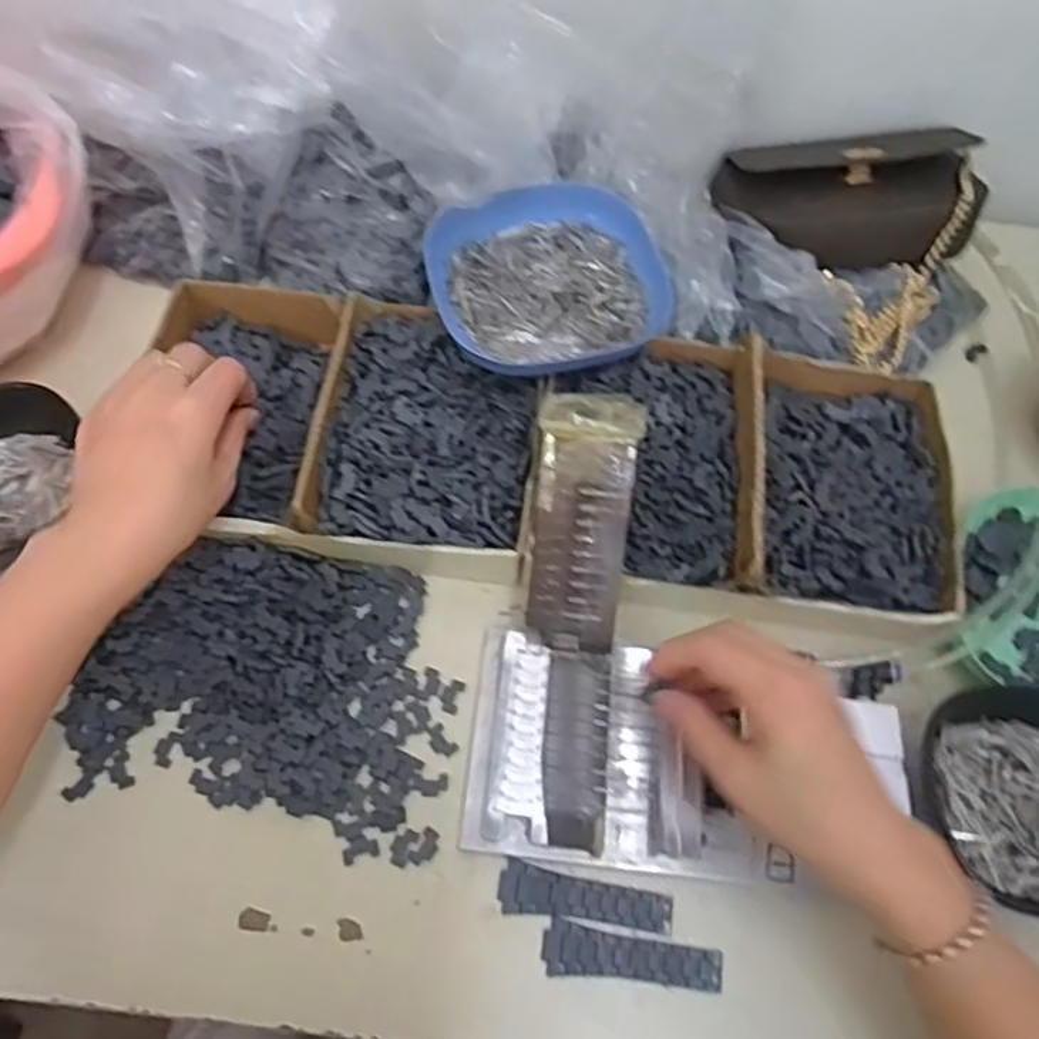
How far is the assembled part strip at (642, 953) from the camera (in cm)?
37.9
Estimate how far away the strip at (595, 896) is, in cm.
39.5
